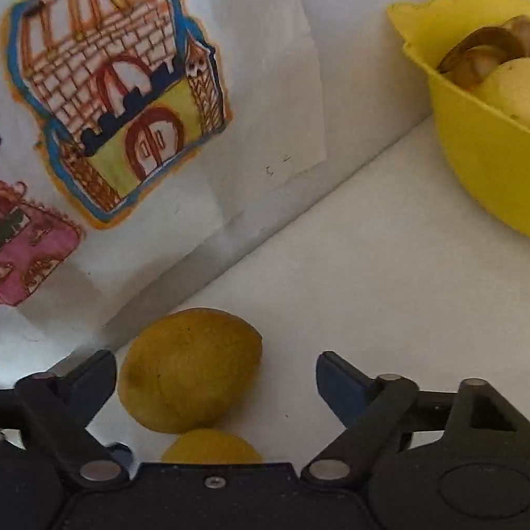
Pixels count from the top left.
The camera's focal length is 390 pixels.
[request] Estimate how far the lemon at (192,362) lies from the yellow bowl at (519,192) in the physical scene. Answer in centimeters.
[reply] 16.9 centimeters
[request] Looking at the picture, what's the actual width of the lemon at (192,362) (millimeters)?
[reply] 61 millimeters
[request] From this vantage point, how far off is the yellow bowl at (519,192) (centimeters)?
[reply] 14.0 centimeters
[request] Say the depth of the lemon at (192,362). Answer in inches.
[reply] 5.9 inches
